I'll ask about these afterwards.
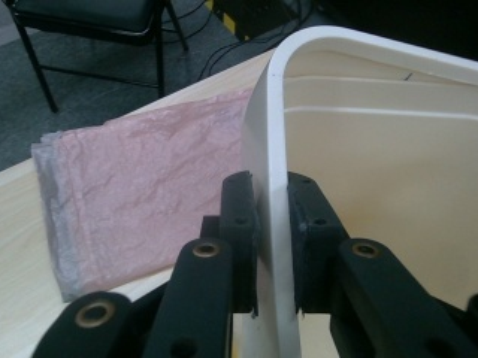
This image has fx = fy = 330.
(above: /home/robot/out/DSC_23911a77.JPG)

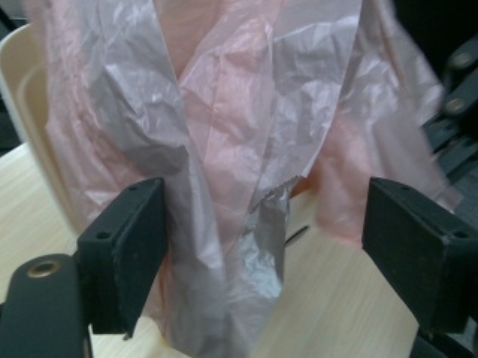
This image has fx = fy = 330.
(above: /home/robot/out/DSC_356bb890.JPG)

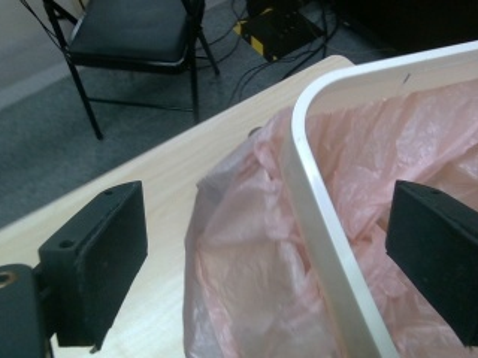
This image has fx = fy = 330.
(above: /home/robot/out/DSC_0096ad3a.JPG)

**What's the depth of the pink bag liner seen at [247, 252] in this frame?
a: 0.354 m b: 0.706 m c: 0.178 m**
c

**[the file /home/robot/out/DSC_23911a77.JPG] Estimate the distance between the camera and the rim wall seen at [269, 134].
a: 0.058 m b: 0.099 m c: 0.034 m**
b

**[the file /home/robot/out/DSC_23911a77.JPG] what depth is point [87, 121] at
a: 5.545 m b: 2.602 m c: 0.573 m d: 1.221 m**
d

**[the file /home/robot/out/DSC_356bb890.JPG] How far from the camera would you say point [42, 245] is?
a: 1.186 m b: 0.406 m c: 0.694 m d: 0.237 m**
b

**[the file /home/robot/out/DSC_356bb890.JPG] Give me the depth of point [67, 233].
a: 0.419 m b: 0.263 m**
a

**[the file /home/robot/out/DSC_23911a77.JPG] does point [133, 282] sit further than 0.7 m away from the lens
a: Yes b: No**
b

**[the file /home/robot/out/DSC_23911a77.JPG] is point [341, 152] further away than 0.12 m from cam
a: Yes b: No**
a

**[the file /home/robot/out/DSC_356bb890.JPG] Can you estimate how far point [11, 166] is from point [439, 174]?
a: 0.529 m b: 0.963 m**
a

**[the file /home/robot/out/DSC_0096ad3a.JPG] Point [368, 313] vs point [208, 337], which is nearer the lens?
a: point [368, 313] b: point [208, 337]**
a

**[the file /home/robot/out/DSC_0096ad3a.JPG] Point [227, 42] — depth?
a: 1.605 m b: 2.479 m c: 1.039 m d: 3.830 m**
a

